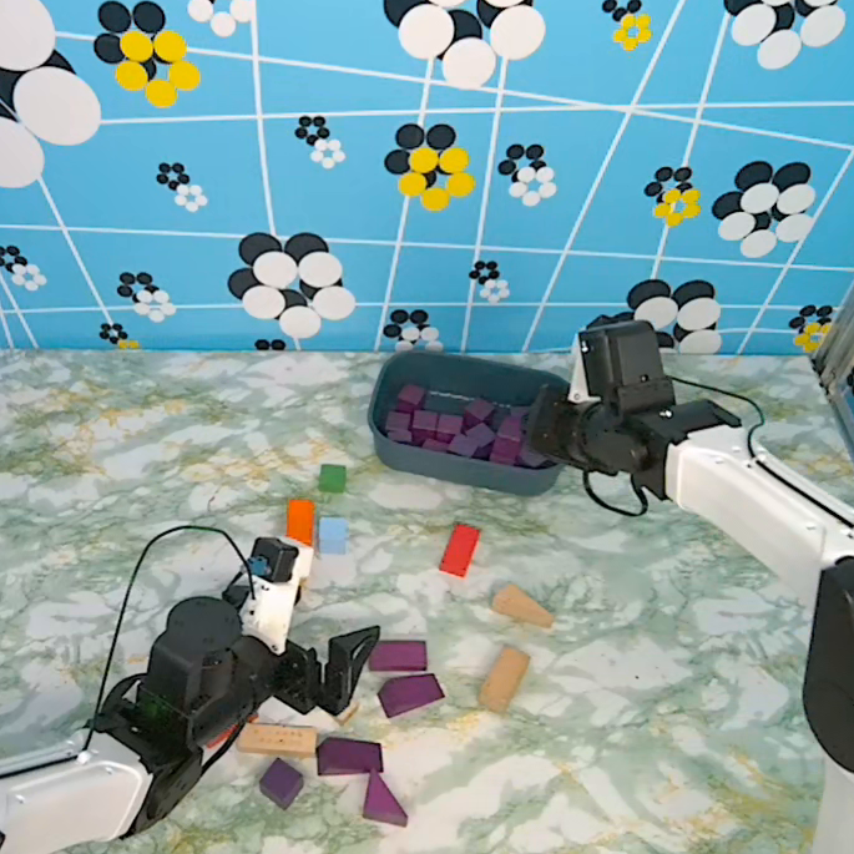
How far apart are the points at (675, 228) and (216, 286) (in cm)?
57.6
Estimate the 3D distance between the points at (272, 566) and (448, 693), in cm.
29.5
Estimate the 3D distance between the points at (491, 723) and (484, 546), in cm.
21.1
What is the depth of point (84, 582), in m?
1.023
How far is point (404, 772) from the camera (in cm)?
88.6
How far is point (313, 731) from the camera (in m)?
0.907
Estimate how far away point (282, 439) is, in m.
1.154
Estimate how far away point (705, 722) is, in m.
0.915
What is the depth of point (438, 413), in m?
1.137
